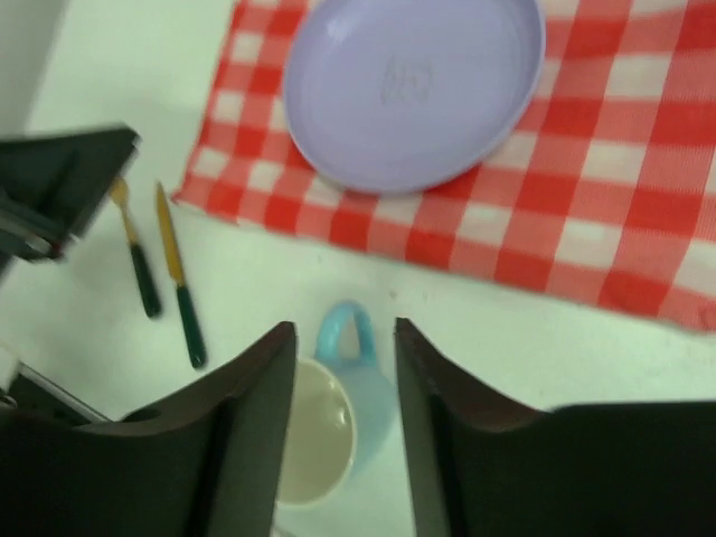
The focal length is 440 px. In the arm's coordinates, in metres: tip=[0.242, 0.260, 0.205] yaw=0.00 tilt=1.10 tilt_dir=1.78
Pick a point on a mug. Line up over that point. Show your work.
Mug: pixel (327, 431)
Spot straight below the gripper: (449, 341)
Gap right in the image ≈ -0.082 m
Gap up in the image ≈ -0.061 m
Image right, in the arm's axes = (cos(yaw), sin(yaw)) = (cos(0.00), sin(0.00)) = (1.000, 0.000)
Image up, in the arm's axes = (-sin(yaw), cos(yaw)) = (0.000, 1.000)
Move = gap right × image right + gap up × image up = -0.082 × (1.000, 0.000) + (-0.061) × (0.000, 1.000) = (-0.082, -0.061) m
Target = tip + move = (0.242, 0.260) + (-0.082, -0.061) = (0.160, 0.199) m
Distance to move = √((-0.082)² + (-0.061)²) = 0.102 m
Lined up already (within 0.02 m)? 0.102 ≥ 0.02, so no
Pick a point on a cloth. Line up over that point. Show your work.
Cloth: pixel (590, 209)
Spot straight below the gripper: (449, 341)
Gap right in the image ≈ 0.095 m
Gap up in the image ≈ 0.076 m
Image right, in the arm's axes = (cos(yaw), sin(yaw)) = (cos(0.00), sin(0.00)) = (1.000, 0.000)
Image up, in the arm's axes = (-sin(yaw), cos(yaw)) = (0.000, 1.000)
Move = gap right × image right + gap up × image up = 0.095 × (1.000, 0.000) + 0.076 × (0.000, 1.000) = (0.095, 0.076) m
Target = tip + move = (0.242, 0.260) + (0.095, 0.076) = (0.337, 0.336) m
Distance to move = √(0.095² + 0.076²) = 0.122 m
Lined up already (within 0.02 m)? 0.122 ≥ 0.02, so no
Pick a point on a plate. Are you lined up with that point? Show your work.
Plate: pixel (404, 90)
Spot straight below the gripper: (449, 341)
Gap right in the image ≈ -0.022 m
Gap up in the image ≈ 0.192 m
Image right, in the arm's axes = (cos(yaw), sin(yaw)) = (cos(0.00), sin(0.00)) = (1.000, 0.000)
Image up, in the arm's axes = (-sin(yaw), cos(yaw)) = (0.000, 1.000)
Move = gap right × image right + gap up × image up = -0.022 × (1.000, 0.000) + 0.192 × (0.000, 1.000) = (-0.022, 0.192) m
Target = tip + move = (0.242, 0.260) + (-0.022, 0.192) = (0.220, 0.452) m
Distance to move = √((-0.022)² + 0.192²) = 0.193 m
Lined up (within 0.02 m)? 0.193 ≥ 0.02, so no
